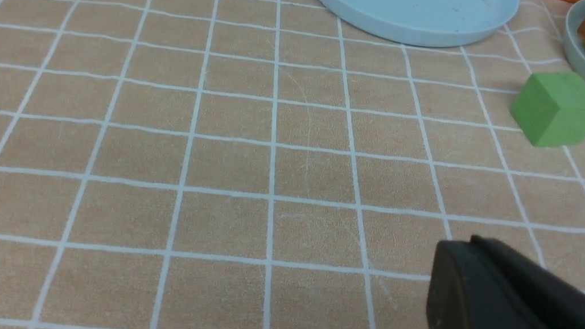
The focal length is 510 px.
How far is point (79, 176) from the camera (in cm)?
26.8
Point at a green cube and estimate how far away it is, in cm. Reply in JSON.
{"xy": [557, 107], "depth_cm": 31.6}
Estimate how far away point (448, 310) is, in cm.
10.1
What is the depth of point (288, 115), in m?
0.322
